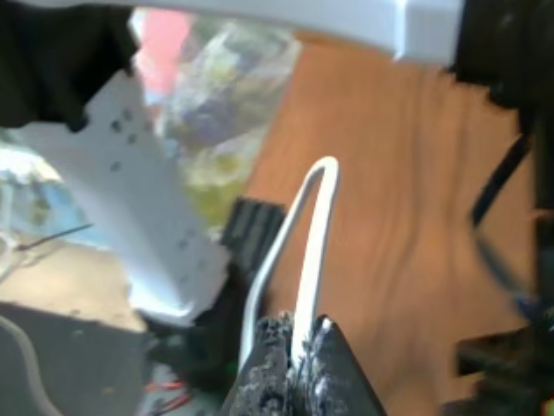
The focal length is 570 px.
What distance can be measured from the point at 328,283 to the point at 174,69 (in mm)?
618

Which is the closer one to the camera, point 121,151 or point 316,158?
point 121,151

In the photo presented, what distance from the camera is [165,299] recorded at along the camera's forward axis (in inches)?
16.33

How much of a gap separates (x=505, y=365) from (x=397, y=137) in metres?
0.57

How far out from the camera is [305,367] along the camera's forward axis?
0.08 meters

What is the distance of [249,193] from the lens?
726 mm

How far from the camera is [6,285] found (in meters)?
1.65

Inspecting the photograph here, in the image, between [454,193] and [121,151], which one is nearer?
[121,151]

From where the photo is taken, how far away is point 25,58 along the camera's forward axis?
242 mm

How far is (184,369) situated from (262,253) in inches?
7.60

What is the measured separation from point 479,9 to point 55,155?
228 millimetres

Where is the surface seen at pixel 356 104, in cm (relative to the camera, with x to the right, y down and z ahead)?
(11.7, -15.2, 82.4)

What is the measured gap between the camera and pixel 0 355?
147.7 centimetres

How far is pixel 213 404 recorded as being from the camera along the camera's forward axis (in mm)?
530

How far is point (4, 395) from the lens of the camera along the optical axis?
1.41 m

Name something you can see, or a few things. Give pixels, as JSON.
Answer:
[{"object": "white cable", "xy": [325, 169]}]

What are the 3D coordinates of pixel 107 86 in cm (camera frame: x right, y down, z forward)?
(-8.8, -6.4, 29.6)

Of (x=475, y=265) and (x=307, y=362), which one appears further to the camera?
(x=475, y=265)
